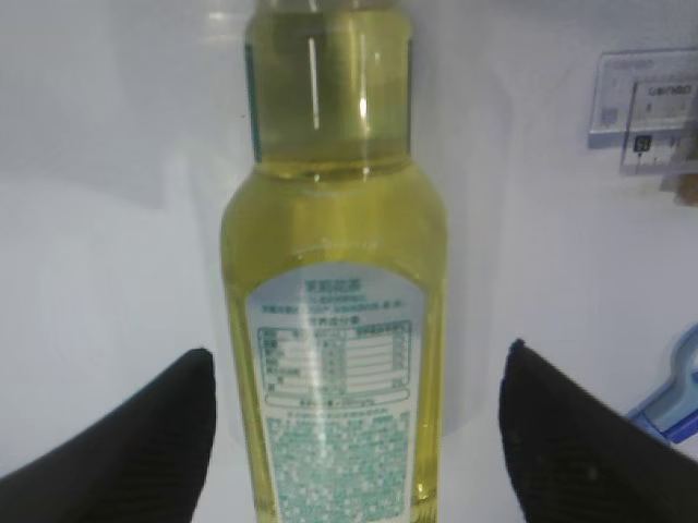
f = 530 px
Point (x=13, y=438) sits 21.7cm from the camera.
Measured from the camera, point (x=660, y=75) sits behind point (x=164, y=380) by 6.4cm.
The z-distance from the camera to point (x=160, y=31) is 15.5cm.
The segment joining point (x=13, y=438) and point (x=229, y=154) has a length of 15.2cm.
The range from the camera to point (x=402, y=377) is 13.5cm.
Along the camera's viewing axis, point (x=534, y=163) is 17.6cm out.
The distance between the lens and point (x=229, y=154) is 17.1cm.
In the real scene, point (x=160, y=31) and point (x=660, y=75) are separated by 14.9cm, point to point.
